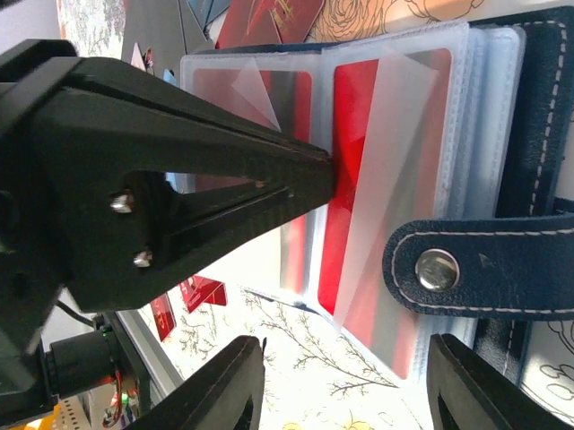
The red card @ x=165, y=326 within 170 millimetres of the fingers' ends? No
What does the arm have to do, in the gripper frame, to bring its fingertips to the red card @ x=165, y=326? 159 millimetres left, 153 millimetres down, 181 millimetres forward
